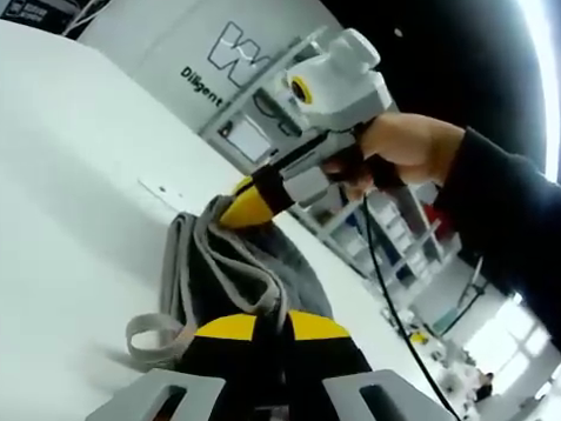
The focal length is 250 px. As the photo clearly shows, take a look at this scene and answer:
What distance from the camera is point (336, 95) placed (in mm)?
178

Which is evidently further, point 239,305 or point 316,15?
point 316,15

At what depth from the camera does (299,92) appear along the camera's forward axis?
20.0cm

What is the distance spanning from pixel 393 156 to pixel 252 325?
0.18 meters

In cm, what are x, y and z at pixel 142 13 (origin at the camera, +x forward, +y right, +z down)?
(153.2, -128.1, -186.3)

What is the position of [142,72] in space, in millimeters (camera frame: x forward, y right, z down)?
(1884, -1326, -1339)

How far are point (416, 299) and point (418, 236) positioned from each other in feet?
7.58

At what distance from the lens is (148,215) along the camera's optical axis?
0.22 meters

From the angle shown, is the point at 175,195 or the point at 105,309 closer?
the point at 105,309

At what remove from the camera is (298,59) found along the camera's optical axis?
2170 millimetres

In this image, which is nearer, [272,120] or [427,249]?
[272,120]

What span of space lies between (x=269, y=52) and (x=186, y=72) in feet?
2.88

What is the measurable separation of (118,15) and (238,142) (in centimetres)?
184.1

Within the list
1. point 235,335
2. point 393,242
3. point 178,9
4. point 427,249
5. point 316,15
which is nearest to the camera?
point 235,335

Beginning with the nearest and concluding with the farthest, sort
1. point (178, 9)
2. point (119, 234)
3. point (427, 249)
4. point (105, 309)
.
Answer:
point (105, 309), point (119, 234), point (178, 9), point (427, 249)

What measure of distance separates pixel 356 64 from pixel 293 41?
2.66m

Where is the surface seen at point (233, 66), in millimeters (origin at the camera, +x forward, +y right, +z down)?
(2175, -459, -1442)

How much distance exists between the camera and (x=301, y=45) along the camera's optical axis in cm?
169.9

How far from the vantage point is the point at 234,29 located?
1991 millimetres

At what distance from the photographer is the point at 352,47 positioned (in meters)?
0.15

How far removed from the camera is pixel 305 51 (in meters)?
1.91

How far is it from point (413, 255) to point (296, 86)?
3.78 metres

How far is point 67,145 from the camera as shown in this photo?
171 mm
